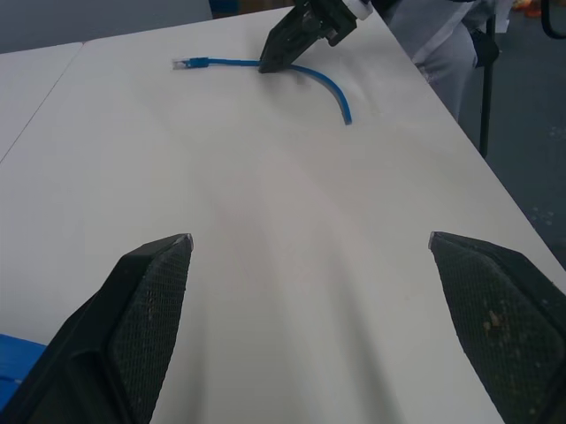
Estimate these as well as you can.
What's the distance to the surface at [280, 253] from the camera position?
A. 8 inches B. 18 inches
A

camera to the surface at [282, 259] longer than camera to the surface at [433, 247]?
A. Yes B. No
A

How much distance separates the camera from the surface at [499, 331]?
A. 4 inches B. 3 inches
B

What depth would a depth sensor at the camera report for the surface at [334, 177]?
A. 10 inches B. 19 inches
A

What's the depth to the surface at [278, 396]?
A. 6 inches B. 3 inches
A

